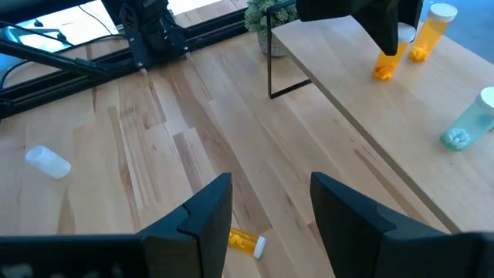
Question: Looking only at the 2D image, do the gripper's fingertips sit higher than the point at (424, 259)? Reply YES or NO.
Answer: YES.

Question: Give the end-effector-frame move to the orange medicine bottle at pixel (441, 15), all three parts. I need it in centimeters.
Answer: Go 19.2 cm to the right, 8.7 cm up and 19.8 cm forward.

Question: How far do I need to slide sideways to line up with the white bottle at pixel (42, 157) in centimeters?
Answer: About 33.8 cm to the left.

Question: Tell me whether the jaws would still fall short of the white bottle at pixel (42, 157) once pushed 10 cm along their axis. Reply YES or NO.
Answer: YES.

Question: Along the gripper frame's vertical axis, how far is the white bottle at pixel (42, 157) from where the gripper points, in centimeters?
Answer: In the gripper's frame, the vertical correction needed to align with the white bottle at pixel (42, 157) is 10.8 cm down.

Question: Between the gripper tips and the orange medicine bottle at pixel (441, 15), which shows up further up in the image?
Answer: In the image, the orange medicine bottle at pixel (441, 15) appears further up.

